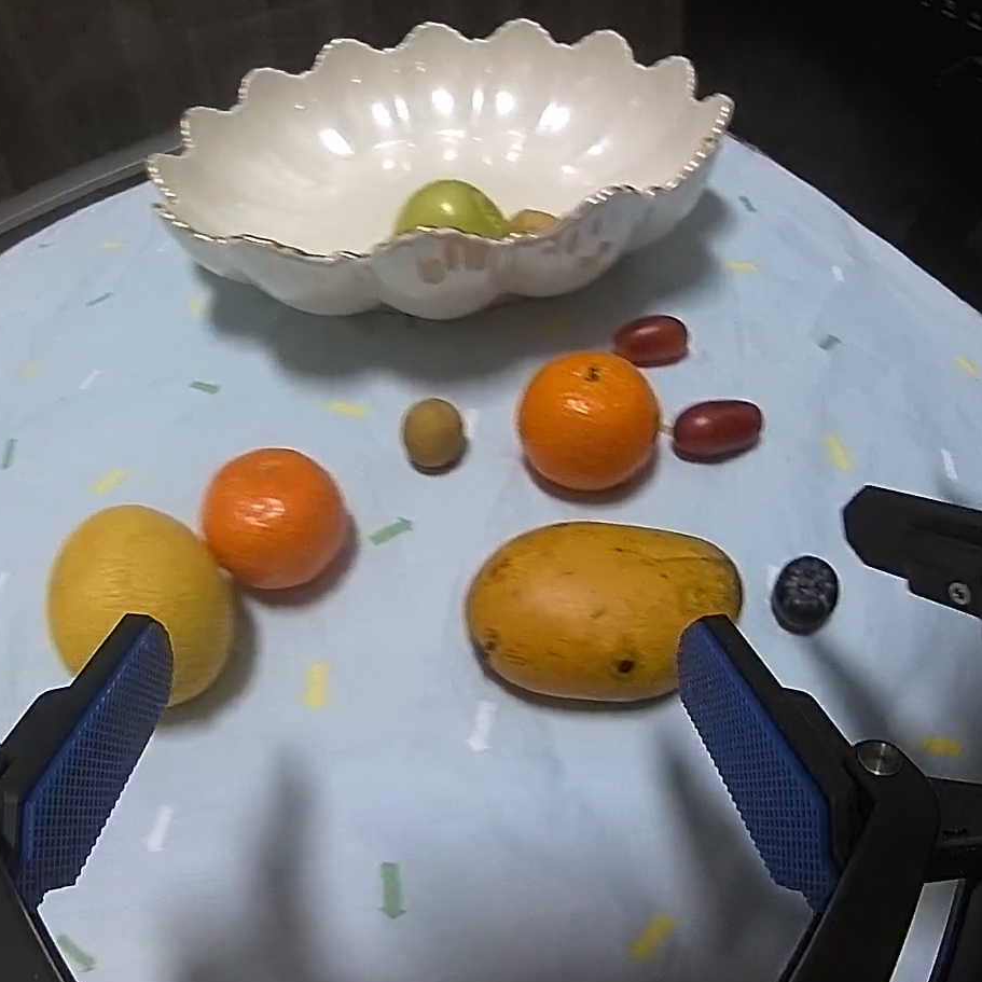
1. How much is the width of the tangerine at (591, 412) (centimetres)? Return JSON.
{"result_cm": 4.5}
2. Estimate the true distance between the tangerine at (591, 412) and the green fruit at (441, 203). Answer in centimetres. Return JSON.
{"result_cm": 11.0}
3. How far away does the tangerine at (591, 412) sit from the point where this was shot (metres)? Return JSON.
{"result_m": 0.194}
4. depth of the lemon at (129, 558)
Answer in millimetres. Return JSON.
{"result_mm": 158}
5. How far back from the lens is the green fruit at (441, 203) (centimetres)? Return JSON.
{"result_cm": 24.9}
